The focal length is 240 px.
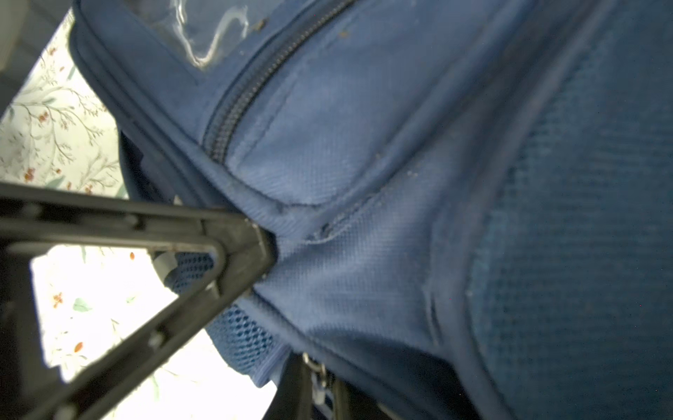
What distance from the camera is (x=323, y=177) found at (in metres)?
0.061

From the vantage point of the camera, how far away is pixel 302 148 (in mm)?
63

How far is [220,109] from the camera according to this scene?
2.90 inches

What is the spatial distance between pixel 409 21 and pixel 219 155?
6.4 cm

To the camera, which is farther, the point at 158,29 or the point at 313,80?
the point at 158,29

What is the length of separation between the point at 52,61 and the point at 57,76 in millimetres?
36

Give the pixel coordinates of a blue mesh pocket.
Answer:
(240, 338)

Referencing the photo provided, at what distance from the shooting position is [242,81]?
7.4 cm

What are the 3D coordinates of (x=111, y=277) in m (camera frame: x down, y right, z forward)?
(0.063, -0.196, 0.218)

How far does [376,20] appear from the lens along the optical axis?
67 millimetres

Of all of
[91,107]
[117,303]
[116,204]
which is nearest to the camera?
[116,204]

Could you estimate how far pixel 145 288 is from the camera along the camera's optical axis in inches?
8.12

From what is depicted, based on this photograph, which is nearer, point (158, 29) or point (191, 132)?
point (191, 132)

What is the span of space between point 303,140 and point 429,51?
0.126 ft

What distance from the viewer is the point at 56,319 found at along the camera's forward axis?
0.223 meters

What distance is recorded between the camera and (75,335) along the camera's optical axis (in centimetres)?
21.3

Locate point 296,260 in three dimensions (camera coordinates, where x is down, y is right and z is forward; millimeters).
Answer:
(15, -8, 68)

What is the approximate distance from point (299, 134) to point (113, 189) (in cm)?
27.7
